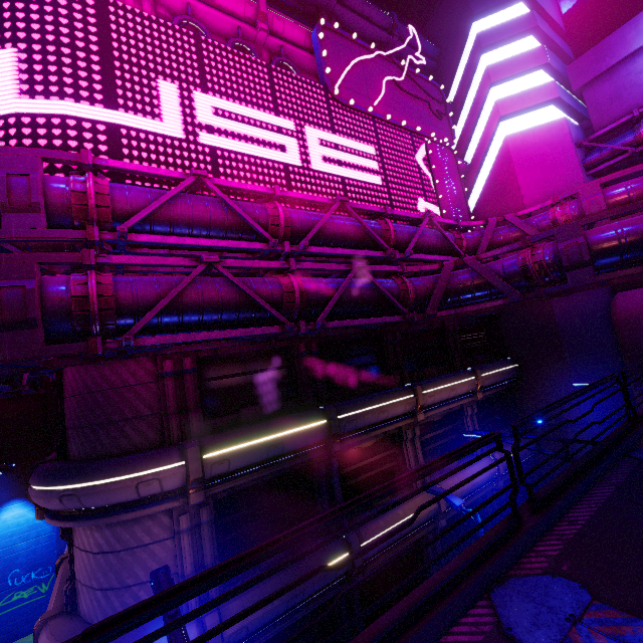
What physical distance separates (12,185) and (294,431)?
10008 millimetres

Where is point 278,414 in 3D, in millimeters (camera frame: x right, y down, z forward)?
(-1638, 3566, 12336)

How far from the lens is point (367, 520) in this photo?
306 centimetres

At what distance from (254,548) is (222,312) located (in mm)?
6813

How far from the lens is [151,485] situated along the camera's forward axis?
8.99 m

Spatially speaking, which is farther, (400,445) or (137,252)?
(400,445)

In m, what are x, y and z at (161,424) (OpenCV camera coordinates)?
(-5.07, 3.26, 10.18)

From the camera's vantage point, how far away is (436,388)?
16.0 meters

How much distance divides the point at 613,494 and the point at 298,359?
9.88 meters

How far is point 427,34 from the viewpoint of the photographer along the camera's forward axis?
2436 centimetres

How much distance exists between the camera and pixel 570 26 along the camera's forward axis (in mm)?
25672

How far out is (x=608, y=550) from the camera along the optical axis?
3811 mm

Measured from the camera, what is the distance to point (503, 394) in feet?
69.1

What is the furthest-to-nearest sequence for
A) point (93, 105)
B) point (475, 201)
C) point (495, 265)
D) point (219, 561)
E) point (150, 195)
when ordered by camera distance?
point (475, 201), point (495, 265), point (219, 561), point (93, 105), point (150, 195)

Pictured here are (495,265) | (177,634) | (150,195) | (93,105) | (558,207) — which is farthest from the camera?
(558,207)

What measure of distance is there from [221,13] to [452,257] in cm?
1478

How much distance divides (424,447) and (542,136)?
65.3 feet

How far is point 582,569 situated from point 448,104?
2694cm

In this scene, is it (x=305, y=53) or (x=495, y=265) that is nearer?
(x=495, y=265)

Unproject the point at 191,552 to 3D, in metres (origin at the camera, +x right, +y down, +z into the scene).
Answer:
(-3.95, 6.99, 9.75)

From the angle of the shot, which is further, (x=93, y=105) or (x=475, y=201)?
(x=475, y=201)

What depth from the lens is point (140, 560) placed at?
9.47m

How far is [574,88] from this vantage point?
781 inches
